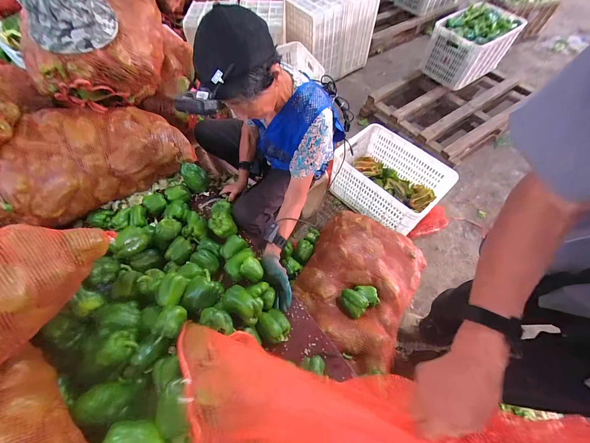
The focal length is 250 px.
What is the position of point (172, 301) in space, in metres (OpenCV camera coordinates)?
(-0.339, 0.221, 0.695)

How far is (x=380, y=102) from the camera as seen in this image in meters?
1.703

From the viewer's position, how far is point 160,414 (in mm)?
538

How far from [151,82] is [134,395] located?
1.082 m

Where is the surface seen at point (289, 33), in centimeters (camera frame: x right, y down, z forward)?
(-3.8, -121.7, 163.4)

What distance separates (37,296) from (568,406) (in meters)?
1.116

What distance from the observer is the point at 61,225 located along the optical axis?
91.7cm

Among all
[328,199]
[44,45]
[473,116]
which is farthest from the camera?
[473,116]

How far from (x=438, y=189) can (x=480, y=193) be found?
0.403 metres

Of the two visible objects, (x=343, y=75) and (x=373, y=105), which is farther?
(x=343, y=75)

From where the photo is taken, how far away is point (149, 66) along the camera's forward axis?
37.96 inches

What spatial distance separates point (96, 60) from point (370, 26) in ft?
5.428

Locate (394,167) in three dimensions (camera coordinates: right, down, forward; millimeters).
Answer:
(559, -301, 1417)

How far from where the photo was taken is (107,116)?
940 millimetres

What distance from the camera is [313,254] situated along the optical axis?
44.84 inches

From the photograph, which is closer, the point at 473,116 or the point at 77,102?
the point at 77,102

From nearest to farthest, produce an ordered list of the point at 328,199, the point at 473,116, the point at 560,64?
the point at 328,199, the point at 473,116, the point at 560,64

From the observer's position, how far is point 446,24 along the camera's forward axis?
4.943 ft

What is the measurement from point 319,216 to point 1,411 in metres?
1.238

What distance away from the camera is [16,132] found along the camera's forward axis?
0.828m

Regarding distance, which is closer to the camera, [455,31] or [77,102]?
[77,102]

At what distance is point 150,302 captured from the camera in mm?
766

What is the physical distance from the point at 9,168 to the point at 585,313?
1495 millimetres
